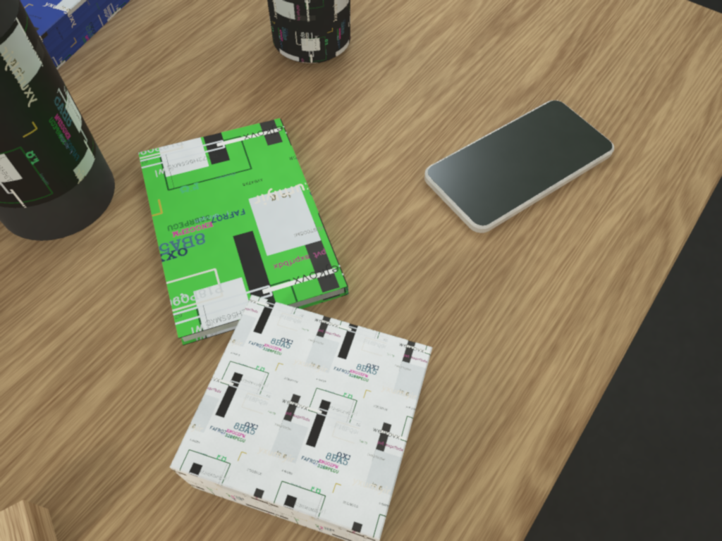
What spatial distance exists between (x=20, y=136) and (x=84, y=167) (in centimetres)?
5.7

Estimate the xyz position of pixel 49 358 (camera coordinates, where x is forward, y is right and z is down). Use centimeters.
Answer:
(38.4, -20.6, 5.8)

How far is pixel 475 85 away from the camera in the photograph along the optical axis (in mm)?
525

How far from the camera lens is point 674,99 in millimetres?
519

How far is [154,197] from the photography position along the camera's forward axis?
0.439 m

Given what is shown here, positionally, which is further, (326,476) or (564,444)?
(564,444)

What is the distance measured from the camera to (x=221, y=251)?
415 millimetres

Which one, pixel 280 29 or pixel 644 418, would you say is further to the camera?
pixel 644 418

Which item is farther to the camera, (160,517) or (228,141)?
(228,141)

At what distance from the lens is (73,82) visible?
522 millimetres

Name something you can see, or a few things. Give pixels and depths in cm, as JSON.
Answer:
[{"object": "phone", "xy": [517, 165], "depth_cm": 46.6}]

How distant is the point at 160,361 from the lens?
384 millimetres

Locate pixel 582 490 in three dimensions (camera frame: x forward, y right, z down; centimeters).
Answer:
(94.3, 35.8, 35.7)

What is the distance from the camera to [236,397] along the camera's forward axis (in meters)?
0.317

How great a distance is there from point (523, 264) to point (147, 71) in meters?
0.375

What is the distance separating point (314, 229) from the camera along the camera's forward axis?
42.6 cm

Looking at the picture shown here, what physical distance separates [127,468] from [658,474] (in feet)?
2.961

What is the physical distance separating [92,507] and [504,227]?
1.091 ft
